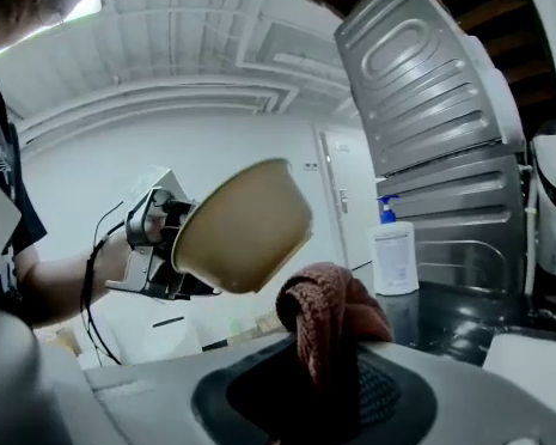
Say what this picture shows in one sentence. A wide-angle view shows a tan bowl-like container held by a gripper device on someone's arm, near a reddish-brown cloth and a white pump bottle.
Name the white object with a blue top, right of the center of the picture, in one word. Bottle
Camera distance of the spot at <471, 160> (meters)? 0.32 metres
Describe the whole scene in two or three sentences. A person's arm reaches in from the left with a wired mechanical gripper, which holds a tilted tan bowl-like container. A reddish-brown cloth is draped over something dark in the lower middle, and a white bottle with a blue pump top stands on a dark surface to the right. Behind them are a ribbed metal panel, a white wall with a door, and a white ceiling with pipes.
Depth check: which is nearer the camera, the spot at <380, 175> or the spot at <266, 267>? the spot at <266, 267>
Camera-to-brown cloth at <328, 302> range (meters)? 0.08 metres
